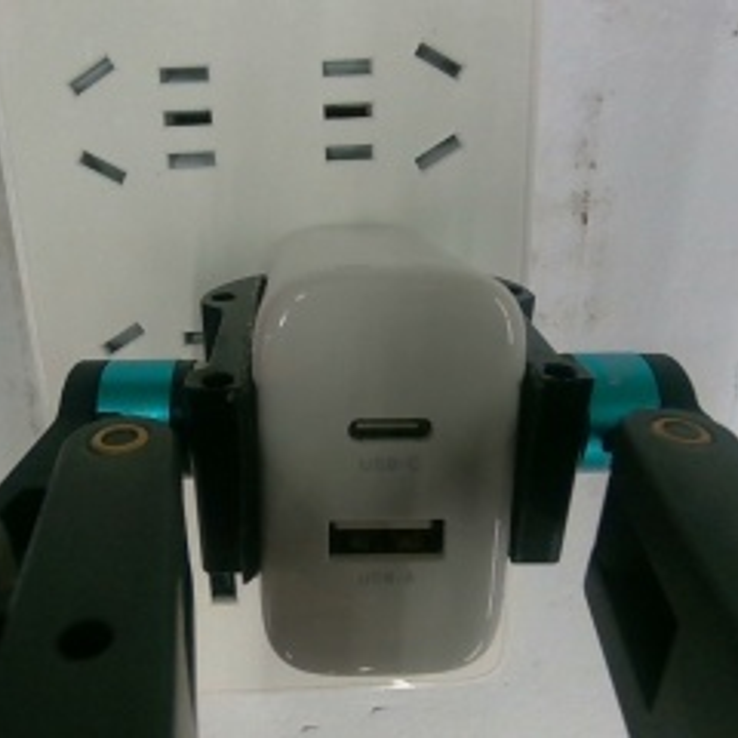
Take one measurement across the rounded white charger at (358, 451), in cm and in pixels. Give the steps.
Real span ≈ 3.3 cm
Edge pixels: (261, 442), (512, 466)
Span in the image = √((512 - 261)² + (466 - 442)²) = 252 px
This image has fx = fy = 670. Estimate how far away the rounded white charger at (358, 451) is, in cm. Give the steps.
Depth = focal length × real span / span in the image = 670 × 3.3 / 252 = 8.8 cm
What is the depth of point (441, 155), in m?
0.10
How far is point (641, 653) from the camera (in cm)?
7.0
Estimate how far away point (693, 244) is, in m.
0.14
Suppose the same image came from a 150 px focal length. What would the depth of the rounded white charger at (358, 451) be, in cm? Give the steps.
Depth = focal length × real span / span in the image = 150 × 3.3 / 252 = 2.0 cm
